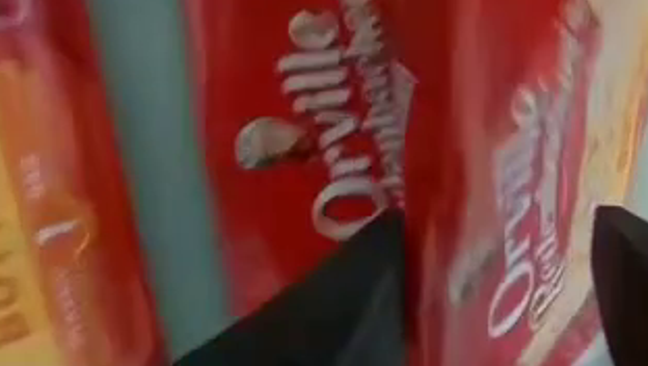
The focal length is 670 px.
Say the depth of the surface at x=204, y=157.
A) 9.2 centimetres
B) 15.0 centimetres
=> B
Is it more than 8.3 centimetres from the camera to the surface at x=152, y=194?
A) Yes
B) No
=> A
checking depth order, the surface at x=356, y=275 or the surface at x=167, y=152 nearer the camera?
A) the surface at x=167, y=152
B) the surface at x=356, y=275
=> B
what is distance of the surface at x=252, y=267 to the camera
A) 31.1 centimetres
B) 15.6 centimetres
=> B
Estimate the real-world distance between the surface at x=167, y=152 and the surface at x=252, y=267.
A) 3.1 centimetres
B) 0.5 centimetres
C) 0.9 centimetres
D) 1.7 centimetres
=> A
